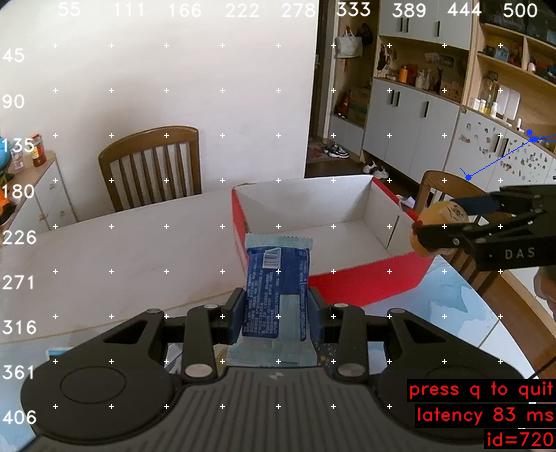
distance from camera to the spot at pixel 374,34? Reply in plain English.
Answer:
7.0 feet or so.
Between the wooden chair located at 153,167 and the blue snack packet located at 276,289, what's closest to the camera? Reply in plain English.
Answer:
The blue snack packet.
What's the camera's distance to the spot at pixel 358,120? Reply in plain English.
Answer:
Its depth is about 8.4 feet.
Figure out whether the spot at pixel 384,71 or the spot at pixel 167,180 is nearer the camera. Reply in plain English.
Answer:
The spot at pixel 167,180 is the nearer one.
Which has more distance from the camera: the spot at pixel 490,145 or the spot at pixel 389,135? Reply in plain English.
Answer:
The spot at pixel 389,135 is more distant.
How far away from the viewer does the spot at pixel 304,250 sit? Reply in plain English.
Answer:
The spot at pixel 304,250 sits about 0.5 feet away.
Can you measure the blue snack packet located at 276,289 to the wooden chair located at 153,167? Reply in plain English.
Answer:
About 3.8 feet apart.
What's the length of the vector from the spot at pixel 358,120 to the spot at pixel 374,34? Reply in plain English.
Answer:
3.6 feet or so.
